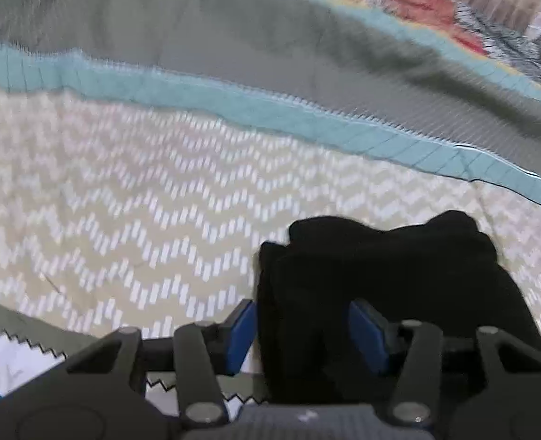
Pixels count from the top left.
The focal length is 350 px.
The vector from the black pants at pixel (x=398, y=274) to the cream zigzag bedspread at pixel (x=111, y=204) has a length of 22.8 centimeters.
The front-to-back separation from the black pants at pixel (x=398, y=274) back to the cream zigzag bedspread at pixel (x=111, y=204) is 6.9 centimeters.
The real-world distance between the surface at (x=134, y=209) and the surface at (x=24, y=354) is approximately 14.6 centimeters.
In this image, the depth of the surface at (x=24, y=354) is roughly 17.6 centimeters.
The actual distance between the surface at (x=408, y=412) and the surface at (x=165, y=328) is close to 19.4 centimeters.
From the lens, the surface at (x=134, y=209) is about 27.6 centimeters away.
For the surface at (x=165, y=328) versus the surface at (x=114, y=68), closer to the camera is the surface at (x=165, y=328).
